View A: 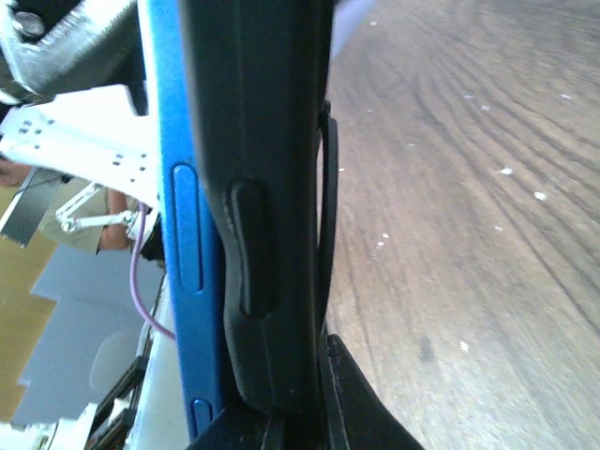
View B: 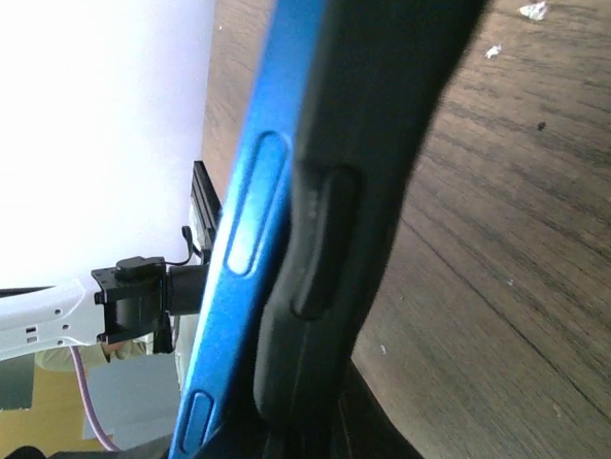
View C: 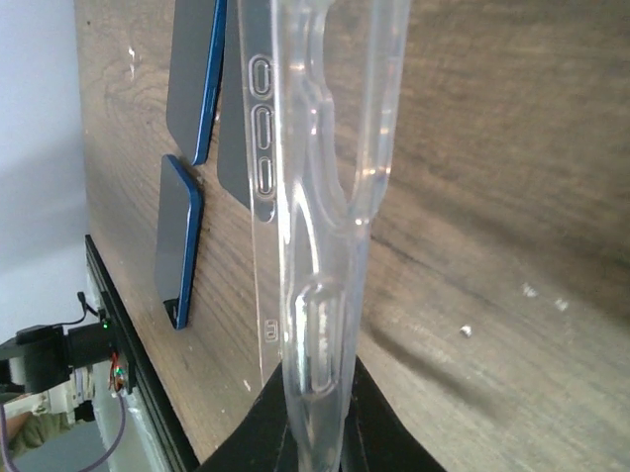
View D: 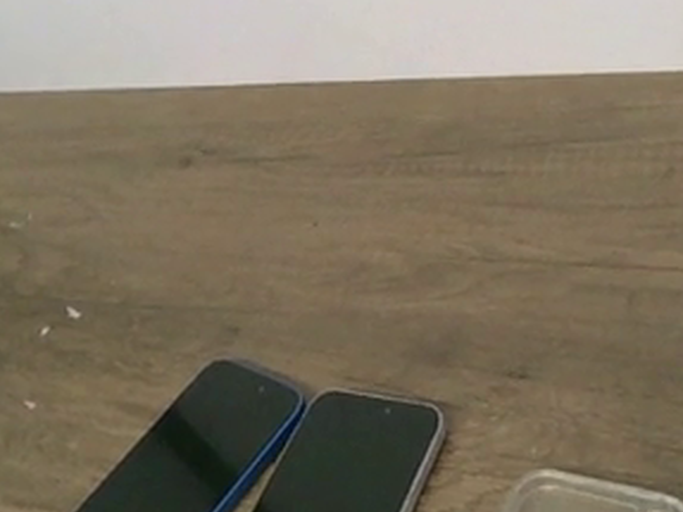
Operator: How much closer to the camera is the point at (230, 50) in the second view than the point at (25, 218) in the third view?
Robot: 25.2 cm
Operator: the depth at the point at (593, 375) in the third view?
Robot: 9.6 cm
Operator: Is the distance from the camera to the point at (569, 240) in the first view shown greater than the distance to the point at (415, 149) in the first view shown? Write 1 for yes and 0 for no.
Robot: 0
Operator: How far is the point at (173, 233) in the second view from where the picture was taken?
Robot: 80.9 cm
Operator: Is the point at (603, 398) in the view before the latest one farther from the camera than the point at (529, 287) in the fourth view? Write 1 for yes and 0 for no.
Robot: 0
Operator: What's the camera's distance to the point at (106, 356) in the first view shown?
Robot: 134.1 cm
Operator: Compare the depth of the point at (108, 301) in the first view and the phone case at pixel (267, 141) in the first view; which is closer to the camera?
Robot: The phone case at pixel (267, 141) in the first view
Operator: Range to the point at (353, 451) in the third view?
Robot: 6.5 cm
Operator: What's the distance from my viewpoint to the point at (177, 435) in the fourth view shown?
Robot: 46.1 cm
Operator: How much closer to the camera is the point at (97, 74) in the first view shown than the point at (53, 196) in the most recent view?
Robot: 57.6 cm
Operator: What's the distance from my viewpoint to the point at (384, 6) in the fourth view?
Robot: 62.0 cm
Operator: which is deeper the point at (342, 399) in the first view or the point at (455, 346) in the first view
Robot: The point at (455, 346) in the first view
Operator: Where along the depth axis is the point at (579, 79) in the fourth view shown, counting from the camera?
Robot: 58.5 cm
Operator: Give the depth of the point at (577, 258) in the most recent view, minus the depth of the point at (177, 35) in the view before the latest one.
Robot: 20.5 cm
